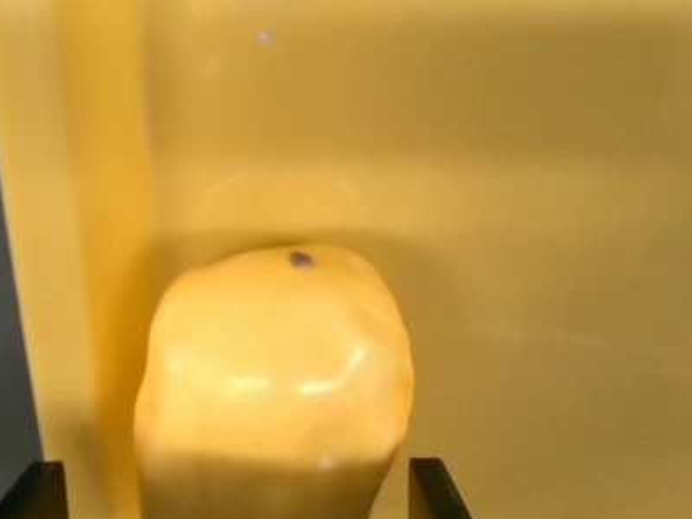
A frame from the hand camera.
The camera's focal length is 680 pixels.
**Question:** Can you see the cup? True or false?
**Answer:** False

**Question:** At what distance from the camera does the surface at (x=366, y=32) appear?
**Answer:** 5.6 in

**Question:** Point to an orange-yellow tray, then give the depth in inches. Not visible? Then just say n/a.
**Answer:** (x=556, y=93), 6.1 in

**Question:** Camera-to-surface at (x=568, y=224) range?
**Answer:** 6.6 in

